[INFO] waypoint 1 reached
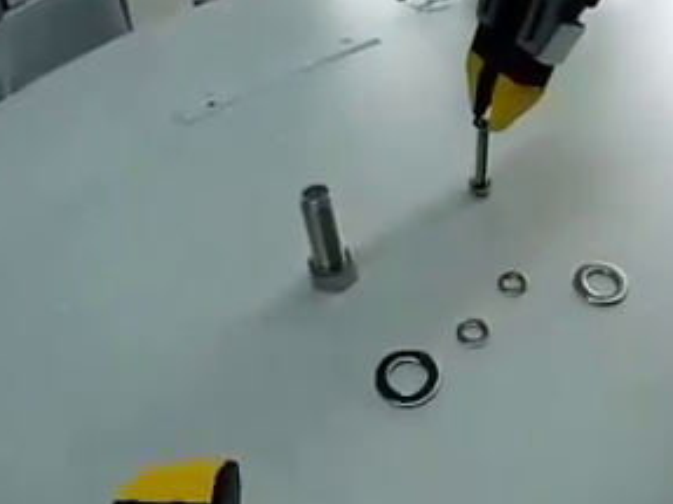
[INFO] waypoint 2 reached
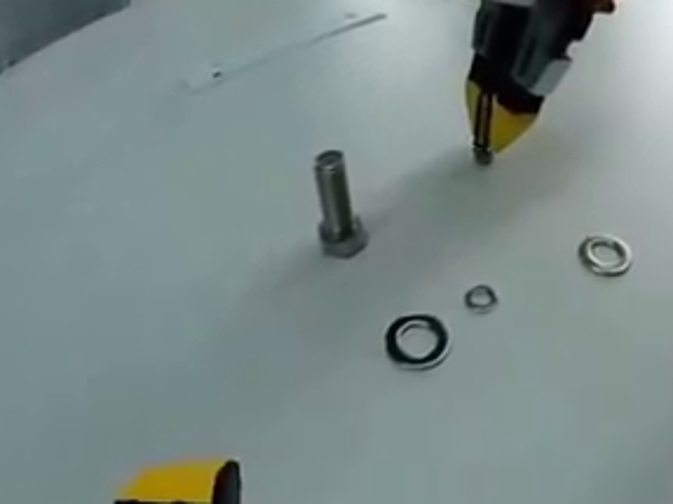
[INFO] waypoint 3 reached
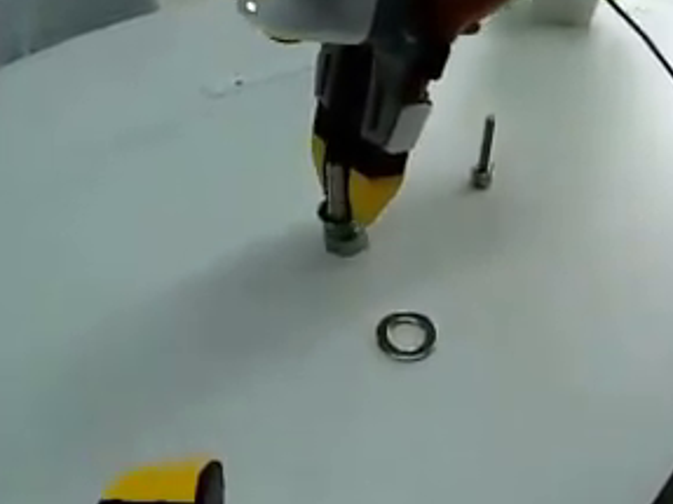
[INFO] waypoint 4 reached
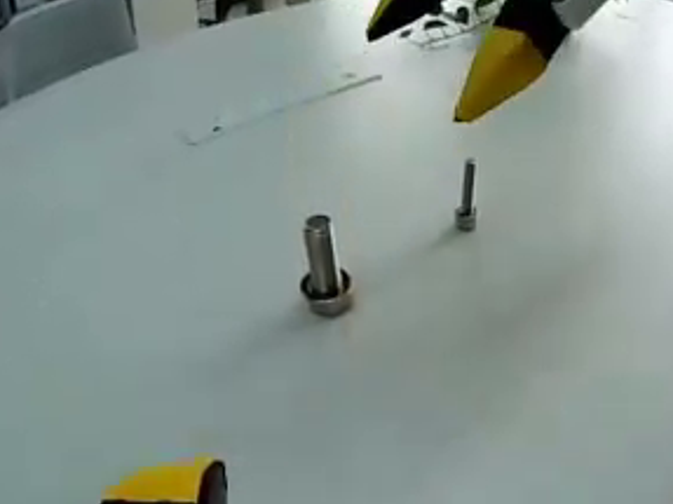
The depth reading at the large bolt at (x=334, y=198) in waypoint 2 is 288 mm.
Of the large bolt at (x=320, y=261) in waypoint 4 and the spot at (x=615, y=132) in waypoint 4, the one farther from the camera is the spot at (x=615, y=132) in waypoint 4.
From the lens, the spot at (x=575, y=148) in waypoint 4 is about 485 mm away.
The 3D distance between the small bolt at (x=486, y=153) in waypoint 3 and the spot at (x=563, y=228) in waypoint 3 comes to 86 mm.
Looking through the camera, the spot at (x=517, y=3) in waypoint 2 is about 237 mm away.
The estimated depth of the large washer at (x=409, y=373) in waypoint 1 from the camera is 255 mm.
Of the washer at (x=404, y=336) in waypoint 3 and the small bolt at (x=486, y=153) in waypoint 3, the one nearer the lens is the washer.
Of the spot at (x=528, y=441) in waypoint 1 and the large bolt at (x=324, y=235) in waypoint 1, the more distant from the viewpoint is the large bolt at (x=324, y=235) in waypoint 1.
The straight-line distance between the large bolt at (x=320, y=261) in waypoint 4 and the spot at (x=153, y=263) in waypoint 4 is 165 mm.
